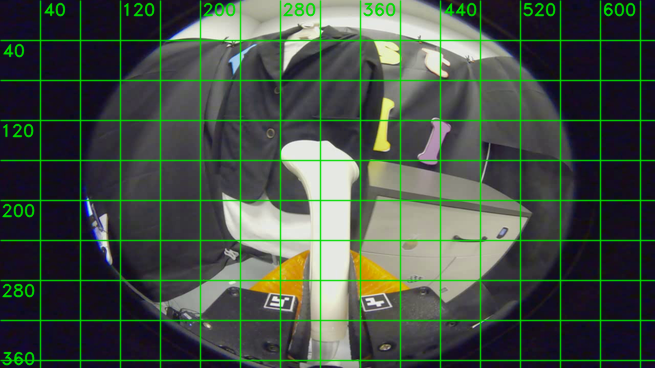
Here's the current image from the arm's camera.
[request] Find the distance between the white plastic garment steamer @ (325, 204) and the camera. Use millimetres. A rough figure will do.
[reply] Close to 128mm.
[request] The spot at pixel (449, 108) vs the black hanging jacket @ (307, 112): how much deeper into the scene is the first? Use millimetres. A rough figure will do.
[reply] Around 251mm deeper.
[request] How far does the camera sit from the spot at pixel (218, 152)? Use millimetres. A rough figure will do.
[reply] Approximately 304mm.
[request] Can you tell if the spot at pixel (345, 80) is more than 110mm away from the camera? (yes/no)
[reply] yes
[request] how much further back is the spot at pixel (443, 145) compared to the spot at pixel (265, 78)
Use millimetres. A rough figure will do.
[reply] That's about 357mm.
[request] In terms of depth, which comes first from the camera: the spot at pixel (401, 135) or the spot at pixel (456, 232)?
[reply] The spot at pixel (456, 232), by the look of it.
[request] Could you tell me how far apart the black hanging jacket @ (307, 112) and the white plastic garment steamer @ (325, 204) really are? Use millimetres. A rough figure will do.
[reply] I get 231mm.
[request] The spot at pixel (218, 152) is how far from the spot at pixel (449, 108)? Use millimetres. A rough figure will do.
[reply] It comes to 894mm.
